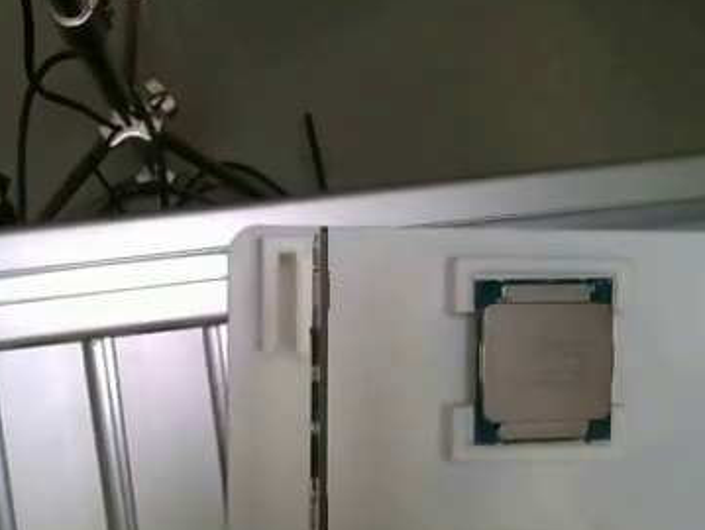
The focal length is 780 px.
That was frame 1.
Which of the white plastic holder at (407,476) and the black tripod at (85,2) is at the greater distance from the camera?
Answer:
the black tripod
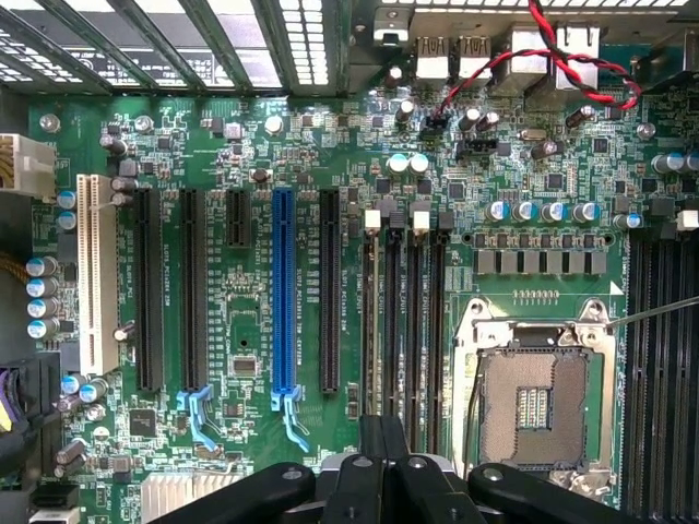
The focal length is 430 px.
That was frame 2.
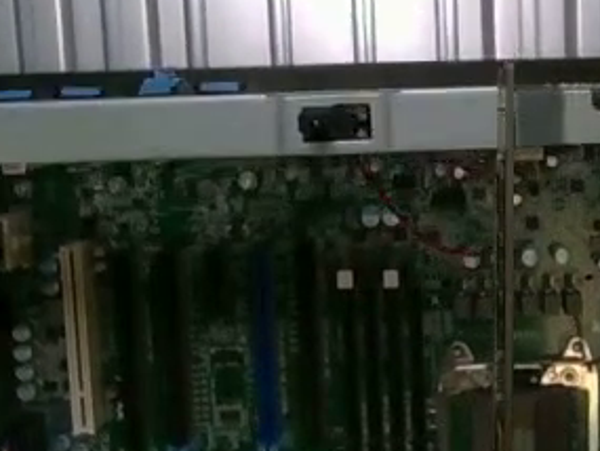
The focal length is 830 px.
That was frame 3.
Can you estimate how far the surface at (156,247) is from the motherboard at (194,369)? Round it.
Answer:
6 cm
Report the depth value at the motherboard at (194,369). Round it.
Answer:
40 cm
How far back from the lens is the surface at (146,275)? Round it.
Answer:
40 cm
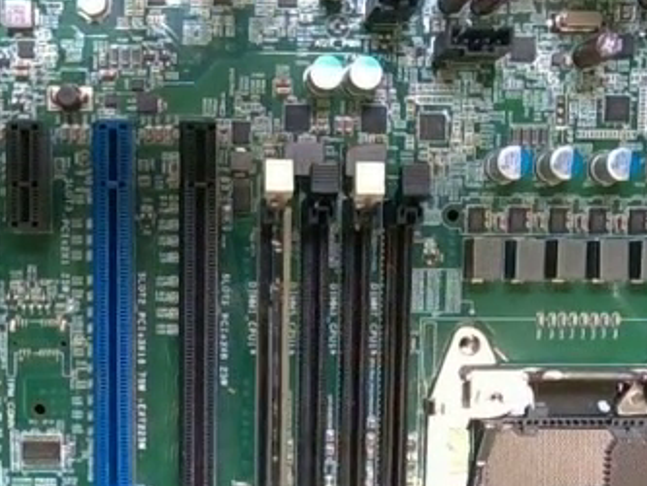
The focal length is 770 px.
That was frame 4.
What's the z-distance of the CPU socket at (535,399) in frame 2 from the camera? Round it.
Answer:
20 cm
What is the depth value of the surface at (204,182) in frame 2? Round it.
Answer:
20 cm
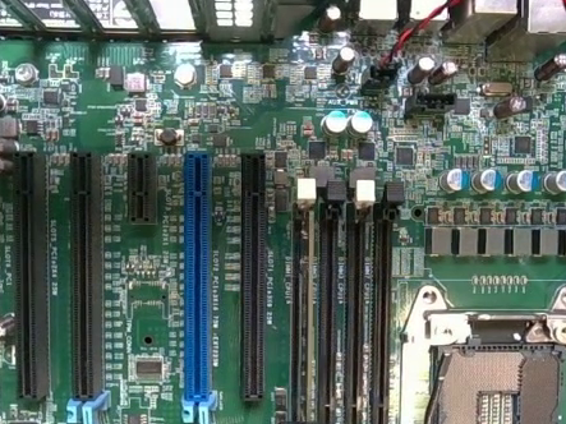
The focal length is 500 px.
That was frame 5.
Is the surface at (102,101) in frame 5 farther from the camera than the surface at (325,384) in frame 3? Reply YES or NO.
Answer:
NO
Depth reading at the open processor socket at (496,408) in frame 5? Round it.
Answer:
20 cm
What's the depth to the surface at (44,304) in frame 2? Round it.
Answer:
19 cm
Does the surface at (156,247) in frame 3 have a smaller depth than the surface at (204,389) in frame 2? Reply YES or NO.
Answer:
NO
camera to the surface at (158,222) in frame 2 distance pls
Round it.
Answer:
20 cm
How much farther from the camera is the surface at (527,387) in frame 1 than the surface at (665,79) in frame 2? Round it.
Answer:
7 cm
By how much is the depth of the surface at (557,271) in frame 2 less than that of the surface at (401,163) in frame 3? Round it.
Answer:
18 cm
